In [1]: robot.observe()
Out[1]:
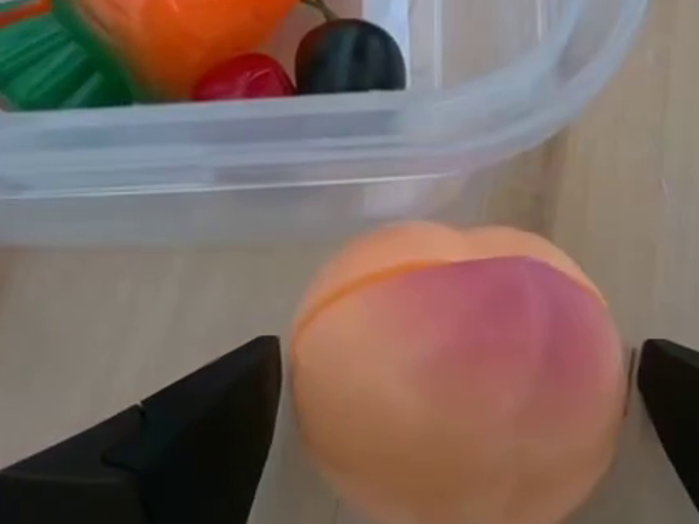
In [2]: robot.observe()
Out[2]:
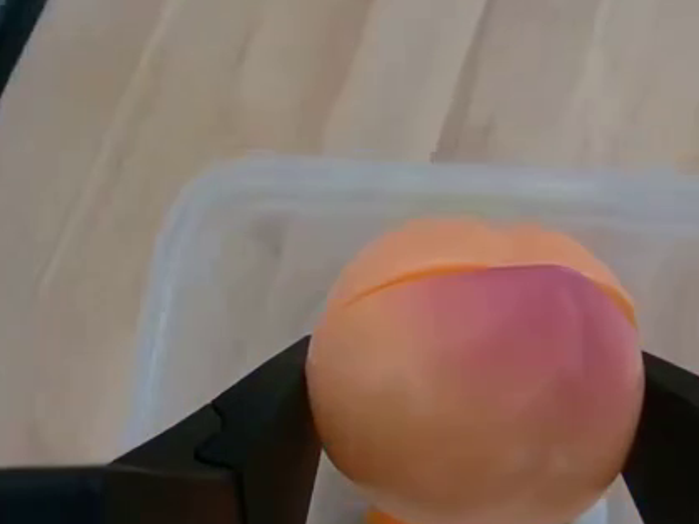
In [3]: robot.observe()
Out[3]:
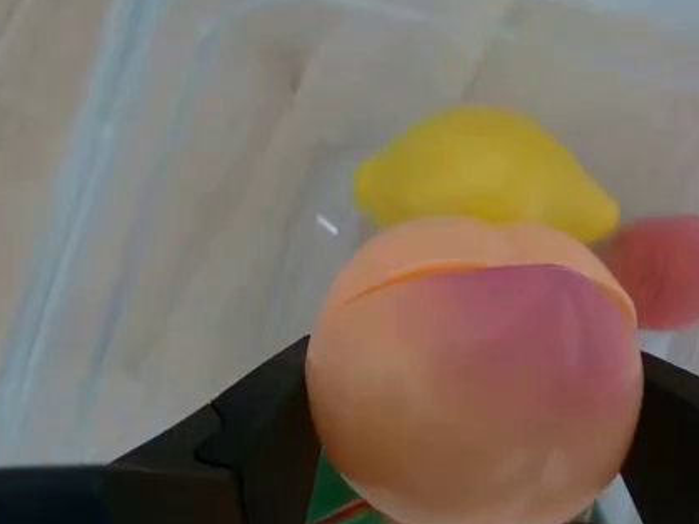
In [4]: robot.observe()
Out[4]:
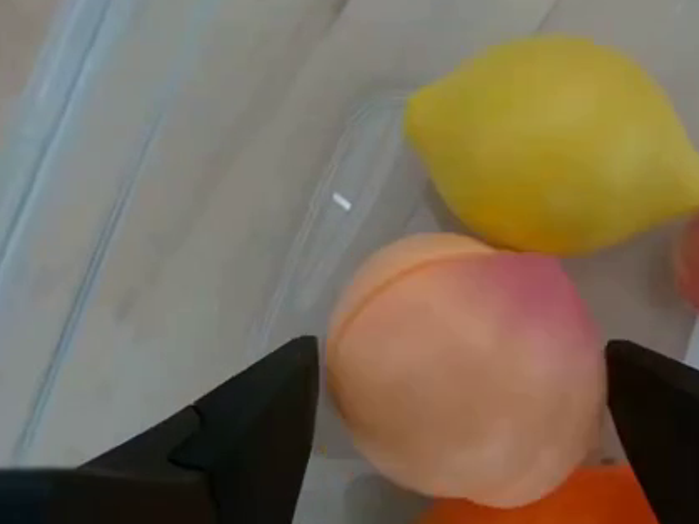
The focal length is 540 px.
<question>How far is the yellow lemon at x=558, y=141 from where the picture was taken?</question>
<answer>90 mm</answer>
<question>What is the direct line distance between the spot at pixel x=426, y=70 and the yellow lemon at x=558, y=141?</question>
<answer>58 mm</answer>
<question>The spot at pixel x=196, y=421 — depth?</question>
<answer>71 mm</answer>
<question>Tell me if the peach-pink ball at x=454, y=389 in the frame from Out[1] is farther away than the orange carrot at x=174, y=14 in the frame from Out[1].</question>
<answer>no</answer>
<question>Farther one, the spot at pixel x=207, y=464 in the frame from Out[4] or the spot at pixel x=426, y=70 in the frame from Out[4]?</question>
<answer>the spot at pixel x=426, y=70 in the frame from Out[4]</answer>
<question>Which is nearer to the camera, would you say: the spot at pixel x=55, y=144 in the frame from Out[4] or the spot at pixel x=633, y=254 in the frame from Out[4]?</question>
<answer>the spot at pixel x=633, y=254 in the frame from Out[4]</answer>
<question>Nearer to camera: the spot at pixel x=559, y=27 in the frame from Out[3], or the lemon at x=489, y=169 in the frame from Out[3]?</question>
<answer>the lemon at x=489, y=169 in the frame from Out[3]</answer>
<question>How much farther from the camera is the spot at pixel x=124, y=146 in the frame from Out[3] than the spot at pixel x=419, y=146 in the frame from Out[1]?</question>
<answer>114 mm</answer>
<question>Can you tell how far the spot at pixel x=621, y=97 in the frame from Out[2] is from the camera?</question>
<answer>204 mm</answer>
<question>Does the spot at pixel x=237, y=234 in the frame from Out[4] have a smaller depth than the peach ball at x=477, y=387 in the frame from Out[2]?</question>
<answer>no</answer>
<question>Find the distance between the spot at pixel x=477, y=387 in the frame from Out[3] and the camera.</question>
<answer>70 mm</answer>
